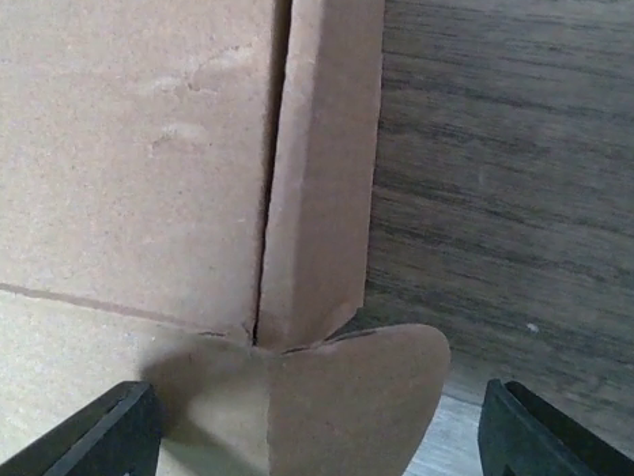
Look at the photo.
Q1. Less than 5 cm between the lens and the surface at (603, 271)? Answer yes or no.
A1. No

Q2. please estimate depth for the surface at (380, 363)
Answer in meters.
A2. 0.099 m

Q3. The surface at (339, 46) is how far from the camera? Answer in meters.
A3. 0.092 m

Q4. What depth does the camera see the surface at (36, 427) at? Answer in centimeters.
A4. 10.8 cm

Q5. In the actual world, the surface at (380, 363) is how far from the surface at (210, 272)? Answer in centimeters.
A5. 3.6 cm

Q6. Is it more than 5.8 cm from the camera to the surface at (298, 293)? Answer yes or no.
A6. Yes

